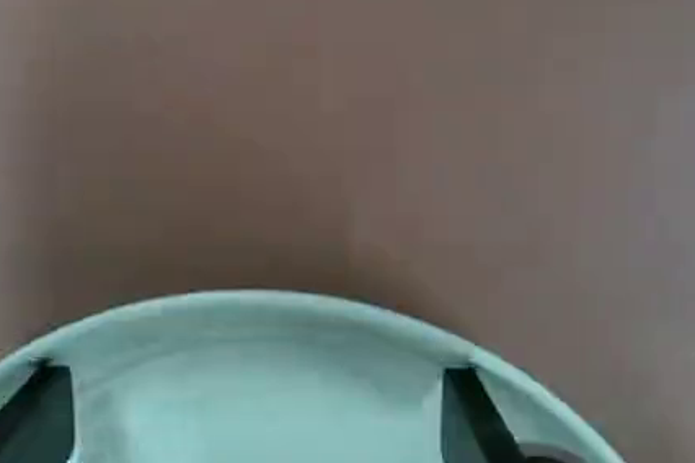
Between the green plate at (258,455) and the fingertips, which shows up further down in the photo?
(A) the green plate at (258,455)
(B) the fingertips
(A) the green plate at (258,455)
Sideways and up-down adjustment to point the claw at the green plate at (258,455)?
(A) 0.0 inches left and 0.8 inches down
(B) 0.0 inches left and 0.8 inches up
(A) 0.0 inches left and 0.8 inches down
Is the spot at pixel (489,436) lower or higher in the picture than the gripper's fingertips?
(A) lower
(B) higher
(A) lower
